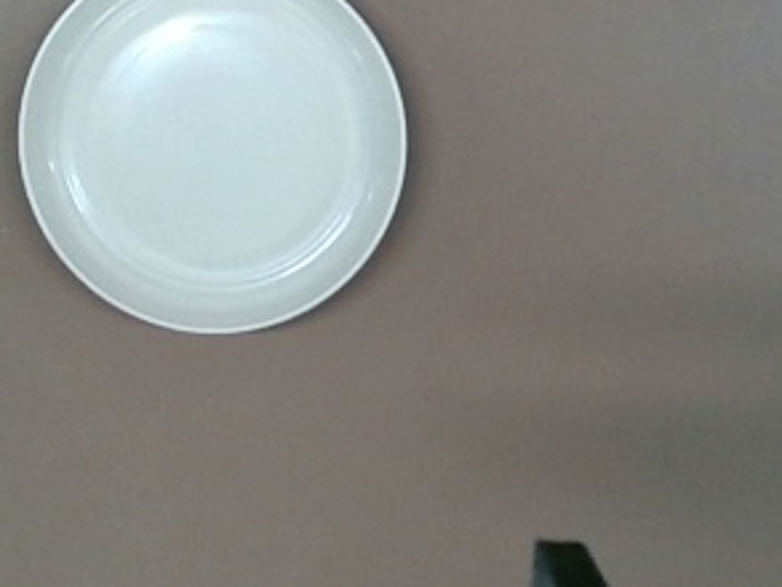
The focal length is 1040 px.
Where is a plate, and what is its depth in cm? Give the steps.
Position in the image: (212, 116)
Endpoints: (20, 140), (404, 140)
Apparent size = 404 − 20 = 384 px
Physical size ≈ 19.7 cm
Depth = focal length × physical size ÷ apparent size = 1040 × 19.7 ÷ 384 = 53.4 cm
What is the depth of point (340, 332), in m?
0.562
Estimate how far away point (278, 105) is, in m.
0.542
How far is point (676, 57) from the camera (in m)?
0.534
